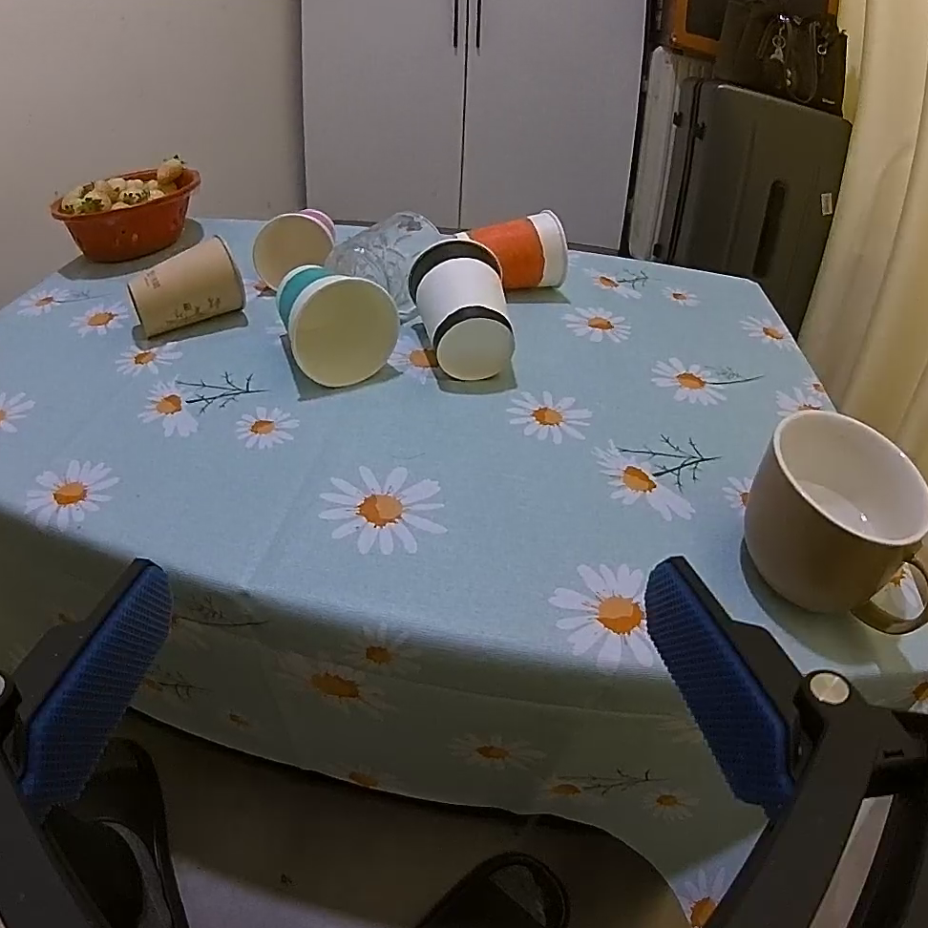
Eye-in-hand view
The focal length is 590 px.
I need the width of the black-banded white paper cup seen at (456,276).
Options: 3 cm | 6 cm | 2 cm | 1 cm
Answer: 6 cm
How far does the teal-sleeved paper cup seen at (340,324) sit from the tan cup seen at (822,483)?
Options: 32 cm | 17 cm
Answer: 32 cm
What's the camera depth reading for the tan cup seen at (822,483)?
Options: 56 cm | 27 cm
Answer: 27 cm
